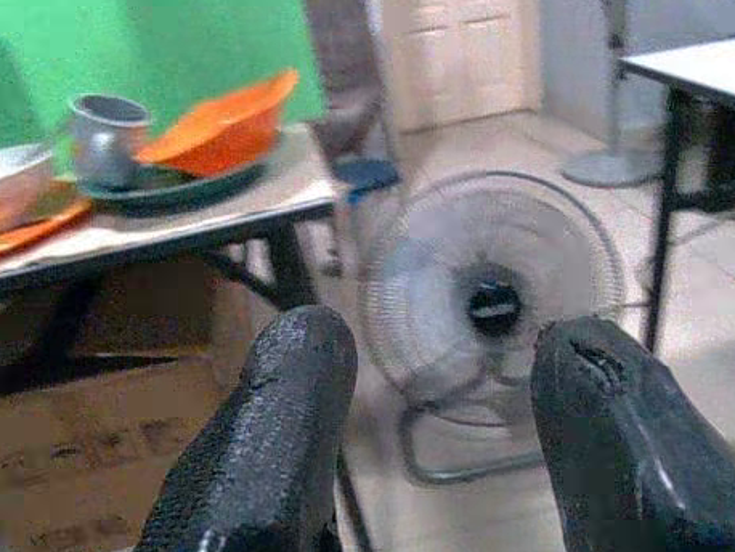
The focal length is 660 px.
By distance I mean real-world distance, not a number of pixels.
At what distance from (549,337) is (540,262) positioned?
104.0 centimetres

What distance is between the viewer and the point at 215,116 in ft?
2.62

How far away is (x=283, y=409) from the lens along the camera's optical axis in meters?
0.07

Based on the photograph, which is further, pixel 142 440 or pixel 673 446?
pixel 142 440

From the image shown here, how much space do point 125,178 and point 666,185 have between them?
2.448 ft

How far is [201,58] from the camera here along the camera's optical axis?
0.88 meters

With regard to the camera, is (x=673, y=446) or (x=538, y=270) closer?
(x=673, y=446)

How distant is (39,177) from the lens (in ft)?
2.29

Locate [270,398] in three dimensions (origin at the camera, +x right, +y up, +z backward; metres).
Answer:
(-0.010, -0.013, -0.069)

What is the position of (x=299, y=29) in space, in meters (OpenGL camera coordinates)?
(-0.091, 0.330, -0.879)

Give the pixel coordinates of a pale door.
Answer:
(456, 0)

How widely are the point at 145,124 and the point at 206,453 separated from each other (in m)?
0.72

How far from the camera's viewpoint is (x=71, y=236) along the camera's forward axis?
654 mm

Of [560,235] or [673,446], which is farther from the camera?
[560,235]

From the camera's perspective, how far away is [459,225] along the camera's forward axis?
1.11 m

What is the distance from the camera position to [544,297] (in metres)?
1.10

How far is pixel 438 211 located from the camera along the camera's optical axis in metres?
1.11

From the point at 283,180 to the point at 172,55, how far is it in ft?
0.99
